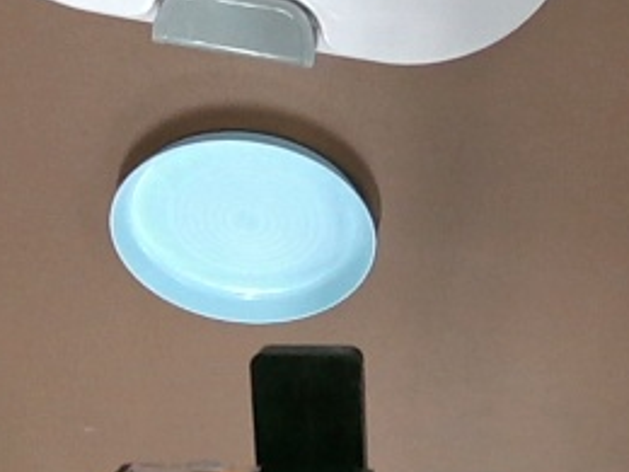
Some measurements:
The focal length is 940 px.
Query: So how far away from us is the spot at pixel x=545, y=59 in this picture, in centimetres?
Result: 56.5 centimetres from the camera.
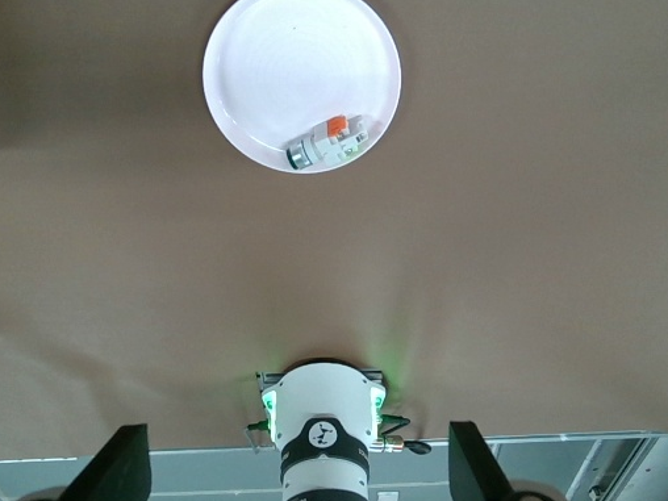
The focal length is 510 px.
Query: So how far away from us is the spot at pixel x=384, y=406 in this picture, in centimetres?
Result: 82.8 centimetres from the camera.
